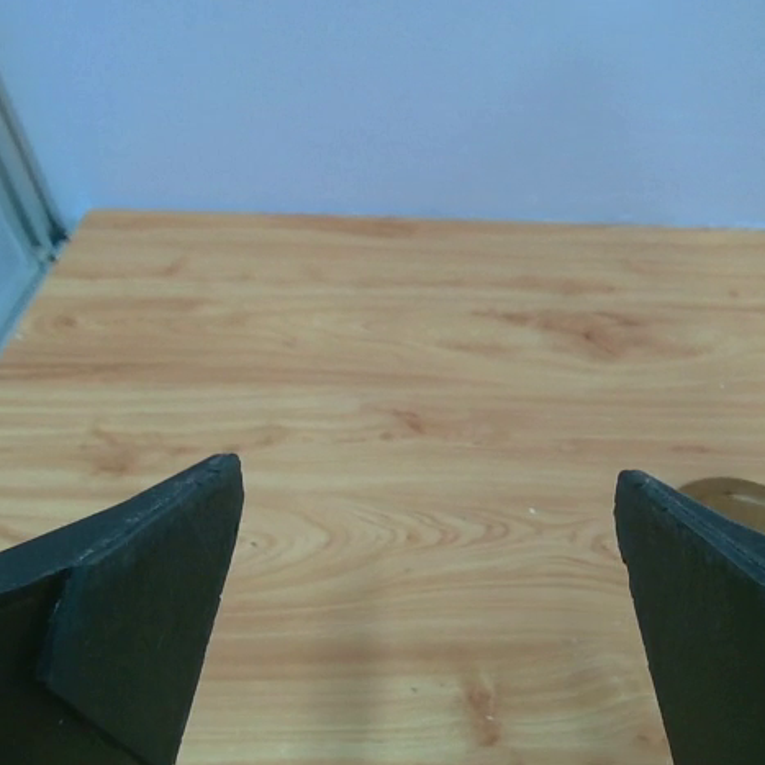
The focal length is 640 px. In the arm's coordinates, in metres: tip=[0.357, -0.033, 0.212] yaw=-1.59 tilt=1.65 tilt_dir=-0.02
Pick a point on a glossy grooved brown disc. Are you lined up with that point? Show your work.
Glossy grooved brown disc: at (752, 505)
Going straight down, the gripper lands at: (411, 743)
Gap right in the image ≈ 0.196 m
Gap up in the image ≈ 0.131 m
Image right, in the arm's axes = (cos(yaw), sin(yaw)) = (cos(-1.59), sin(-1.59)) = (-0.019, -1.000)
Image up, in the arm's axes = (-sin(yaw), cos(yaw)) = (1.000, -0.019)
Move = gap right · image right + gap up · image up = 0.196 · (-0.019, -1.000) + 0.131 · (1.000, -0.019) = (0.127, -0.198) m
Target = tip + move = (0.357, -0.033) + (0.127, -0.198) = (0.484, -0.231) m
Length of the move = √(0.127² + (-0.198)²) = 0.235 m
Lined up (within 0.02 m)? 0.235 ≥ 0.02, so no
